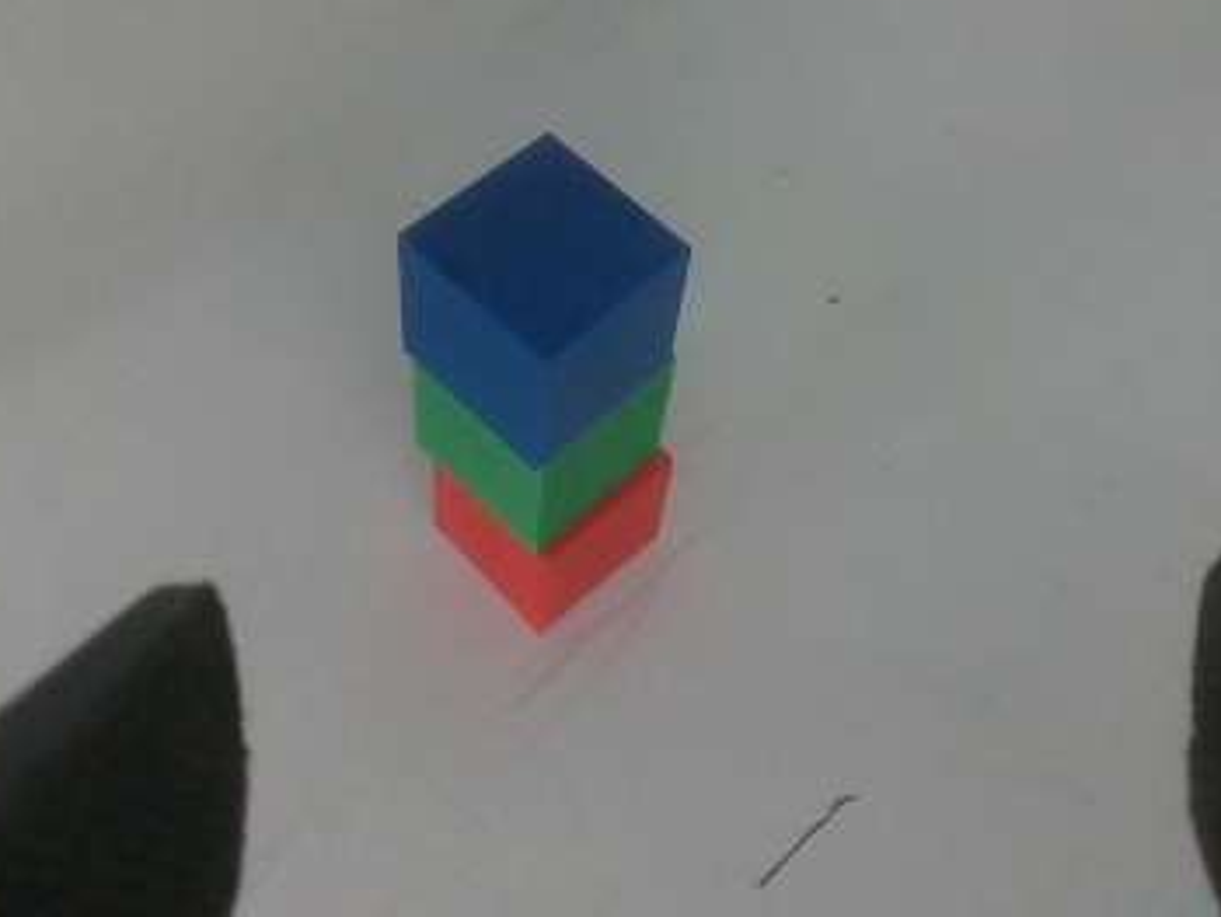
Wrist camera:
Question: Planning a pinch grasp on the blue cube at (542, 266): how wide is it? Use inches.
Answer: My estimate is 3 inches.

